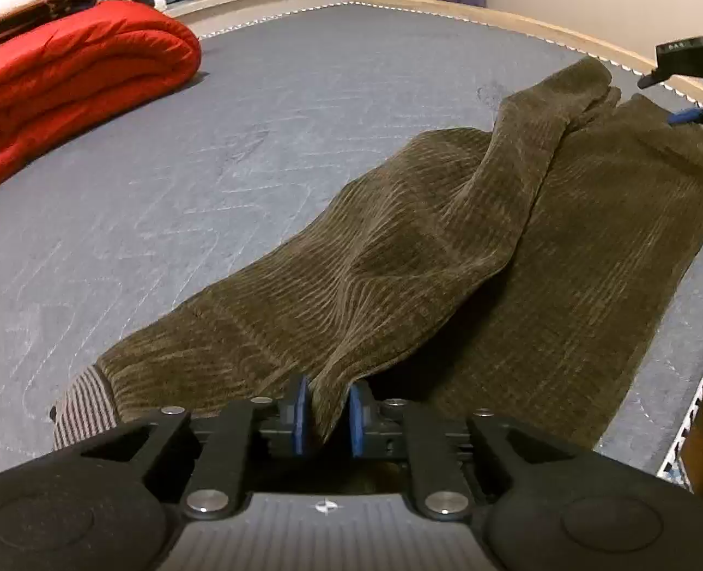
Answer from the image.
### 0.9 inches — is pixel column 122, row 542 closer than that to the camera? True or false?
false

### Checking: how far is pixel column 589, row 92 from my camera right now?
19.5 inches

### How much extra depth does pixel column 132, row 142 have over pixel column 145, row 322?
10.9 inches

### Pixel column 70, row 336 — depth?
11.5 inches

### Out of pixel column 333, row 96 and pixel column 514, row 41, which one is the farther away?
pixel column 514, row 41

